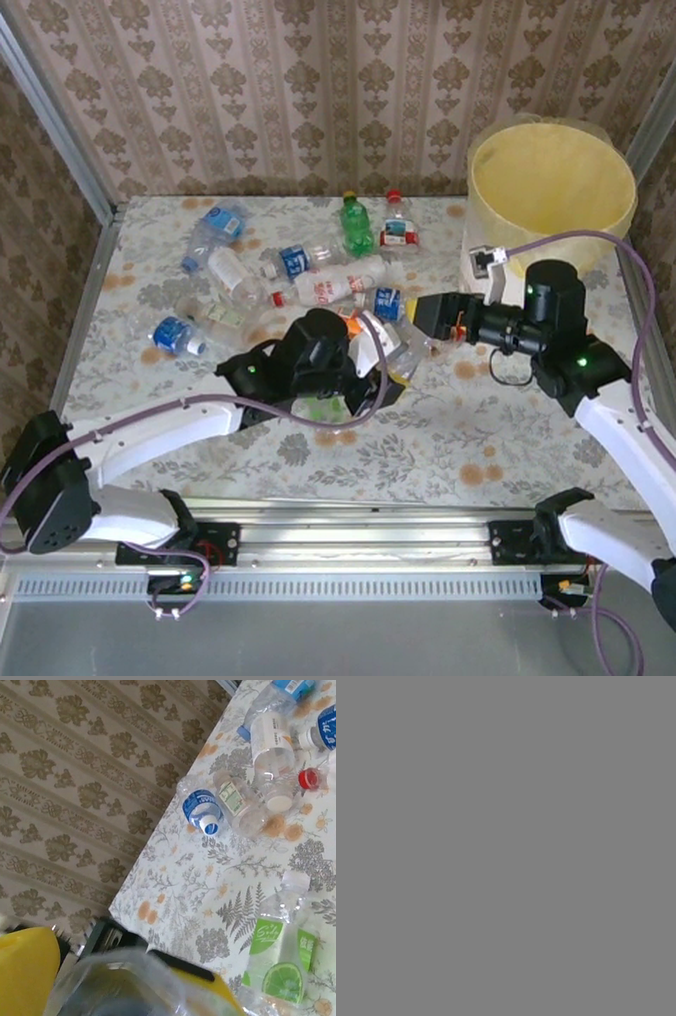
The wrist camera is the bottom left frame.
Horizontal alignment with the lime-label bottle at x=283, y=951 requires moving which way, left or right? right
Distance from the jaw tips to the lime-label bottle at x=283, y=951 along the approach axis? around 17.1 cm
